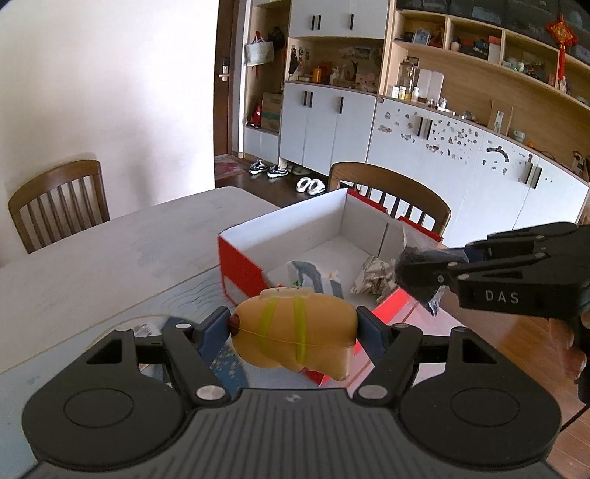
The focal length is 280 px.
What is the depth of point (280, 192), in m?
2.559
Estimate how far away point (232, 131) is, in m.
3.102
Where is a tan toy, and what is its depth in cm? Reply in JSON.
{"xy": [295, 339], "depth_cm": 12.7}
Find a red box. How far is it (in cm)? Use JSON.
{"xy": [240, 258], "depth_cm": 33.1}
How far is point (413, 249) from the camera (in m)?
0.205
